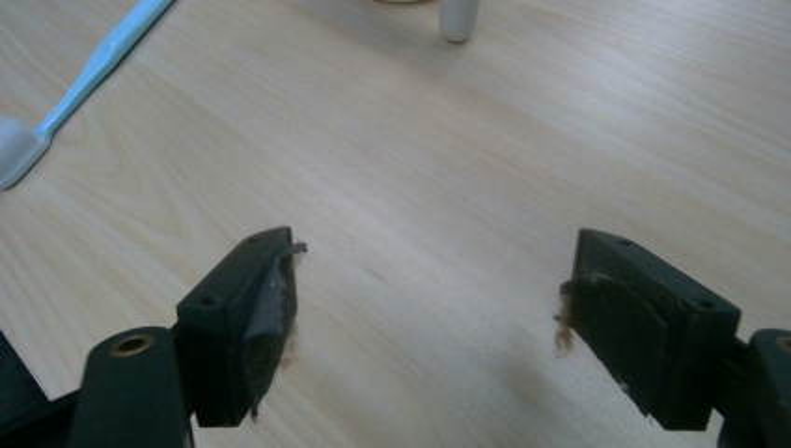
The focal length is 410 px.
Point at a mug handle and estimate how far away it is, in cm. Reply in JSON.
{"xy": [457, 19], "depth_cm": 18.5}
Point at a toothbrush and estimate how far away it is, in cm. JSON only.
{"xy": [84, 79], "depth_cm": 20.5}
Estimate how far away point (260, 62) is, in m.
0.201
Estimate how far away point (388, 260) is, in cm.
14.4
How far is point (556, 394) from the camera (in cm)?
11.9
